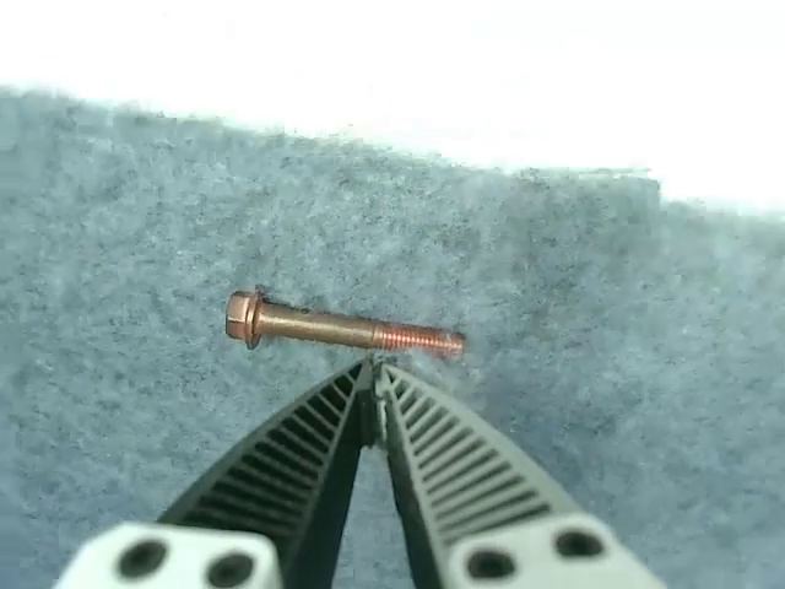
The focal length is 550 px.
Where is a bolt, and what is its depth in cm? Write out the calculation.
Position in the image: (345, 329)
Edges: (225, 317), (434, 327)
Span in pixels = √((434 − 225)² + (327 − 317)²) = 209 px
Actual span ≈ 6.6 cm
Depth = focal length × actual span ÷ span in pixels = 550 × 6.6 ÷ 209 = 17.4 cm
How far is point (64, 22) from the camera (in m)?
0.142
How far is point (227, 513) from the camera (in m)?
0.086
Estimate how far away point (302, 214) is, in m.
0.163
